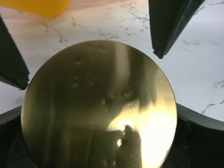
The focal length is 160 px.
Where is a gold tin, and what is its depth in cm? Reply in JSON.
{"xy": [98, 97], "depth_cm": 8.2}
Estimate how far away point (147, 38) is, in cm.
18.1
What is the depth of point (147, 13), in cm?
19.7
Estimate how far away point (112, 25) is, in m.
0.189
